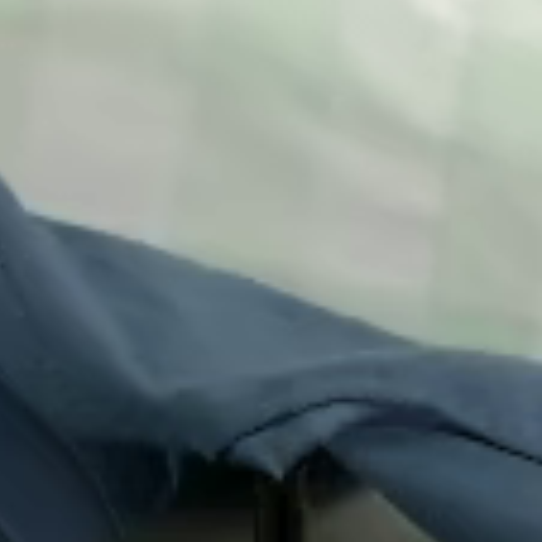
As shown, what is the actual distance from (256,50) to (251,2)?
1.2 centimetres

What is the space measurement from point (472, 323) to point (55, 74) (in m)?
0.132

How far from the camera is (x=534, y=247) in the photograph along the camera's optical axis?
330 millimetres

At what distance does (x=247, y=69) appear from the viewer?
11.59 inches

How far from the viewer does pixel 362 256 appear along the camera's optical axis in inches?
12.06

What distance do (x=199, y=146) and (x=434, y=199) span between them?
6.9cm

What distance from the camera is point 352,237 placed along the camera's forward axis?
1.002ft

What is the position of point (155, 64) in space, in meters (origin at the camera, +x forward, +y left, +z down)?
(0.284, 0.028, -0.051)

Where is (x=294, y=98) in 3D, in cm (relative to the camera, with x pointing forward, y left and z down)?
(30.0, -0.6, -4.5)

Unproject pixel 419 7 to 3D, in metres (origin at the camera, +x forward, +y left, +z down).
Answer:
(0.317, -0.041, -0.072)

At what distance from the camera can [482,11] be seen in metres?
0.325

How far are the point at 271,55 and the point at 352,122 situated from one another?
0.093 feet

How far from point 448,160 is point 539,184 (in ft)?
0.103

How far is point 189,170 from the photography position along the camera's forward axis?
28.7cm

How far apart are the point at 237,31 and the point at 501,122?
3.25 inches

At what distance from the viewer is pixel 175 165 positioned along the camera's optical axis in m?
0.285

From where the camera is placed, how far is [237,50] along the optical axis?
0.293 m

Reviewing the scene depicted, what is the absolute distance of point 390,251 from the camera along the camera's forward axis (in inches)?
12.17
